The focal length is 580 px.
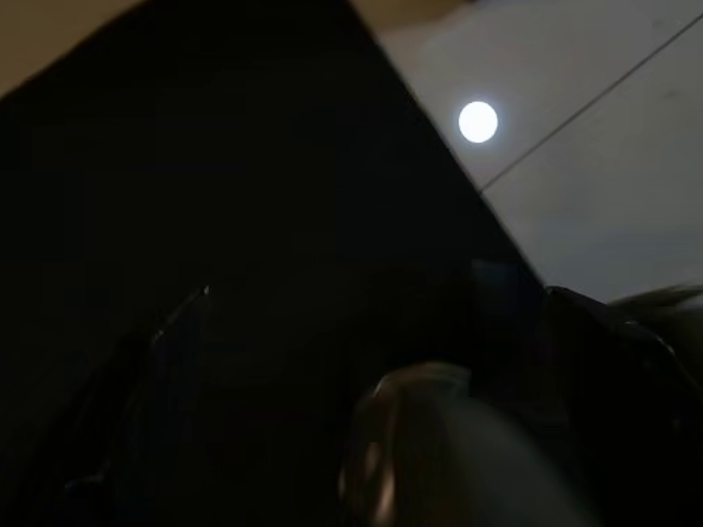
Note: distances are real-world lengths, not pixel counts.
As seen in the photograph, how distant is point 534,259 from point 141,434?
62.4cm

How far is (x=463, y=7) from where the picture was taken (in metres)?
0.648

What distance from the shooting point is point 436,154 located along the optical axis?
2.039 feet

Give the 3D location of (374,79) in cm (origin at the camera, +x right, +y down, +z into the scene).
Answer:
(2.5, -19.7, 60.9)

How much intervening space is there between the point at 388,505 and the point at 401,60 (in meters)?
0.486

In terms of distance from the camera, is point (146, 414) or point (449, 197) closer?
point (146, 414)

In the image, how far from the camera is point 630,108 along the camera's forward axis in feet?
2.259

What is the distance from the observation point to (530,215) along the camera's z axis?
0.659 m

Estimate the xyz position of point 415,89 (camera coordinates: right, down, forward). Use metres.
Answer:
(0.071, -0.191, 0.627)

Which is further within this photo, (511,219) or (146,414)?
(511,219)

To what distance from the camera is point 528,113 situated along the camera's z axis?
66.5 centimetres

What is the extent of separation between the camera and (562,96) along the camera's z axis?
0.673 metres

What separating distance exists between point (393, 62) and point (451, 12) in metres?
0.102

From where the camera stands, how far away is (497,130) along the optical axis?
0.648 m

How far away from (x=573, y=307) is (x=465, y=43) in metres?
0.614

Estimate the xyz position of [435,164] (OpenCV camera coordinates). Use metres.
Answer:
(0.091, -0.107, 0.620)

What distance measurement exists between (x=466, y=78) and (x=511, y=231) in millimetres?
182

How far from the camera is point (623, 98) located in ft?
2.253

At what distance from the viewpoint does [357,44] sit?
1.987 ft

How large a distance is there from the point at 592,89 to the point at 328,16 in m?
0.325

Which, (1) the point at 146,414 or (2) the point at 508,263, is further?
(2) the point at 508,263
